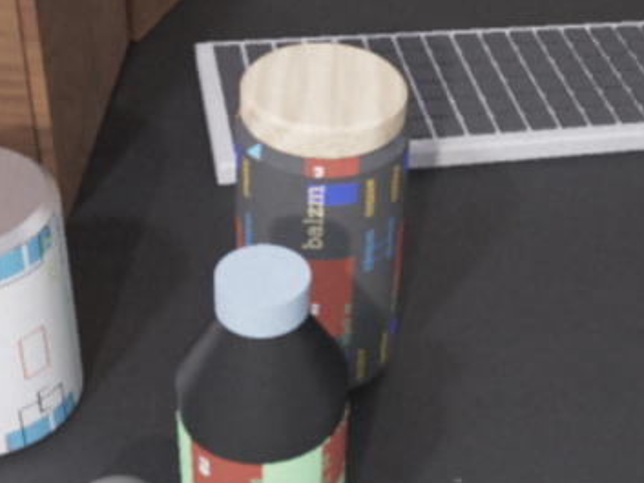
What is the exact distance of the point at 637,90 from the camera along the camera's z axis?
2.397 feet

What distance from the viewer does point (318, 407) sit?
411 millimetres

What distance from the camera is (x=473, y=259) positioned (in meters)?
0.630

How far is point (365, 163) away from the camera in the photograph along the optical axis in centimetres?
47.5

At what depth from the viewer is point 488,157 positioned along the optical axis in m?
0.692

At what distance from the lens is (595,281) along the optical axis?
61.7cm

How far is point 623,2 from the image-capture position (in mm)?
854

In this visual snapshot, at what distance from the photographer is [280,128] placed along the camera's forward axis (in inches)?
18.34

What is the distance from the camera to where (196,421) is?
0.414 m
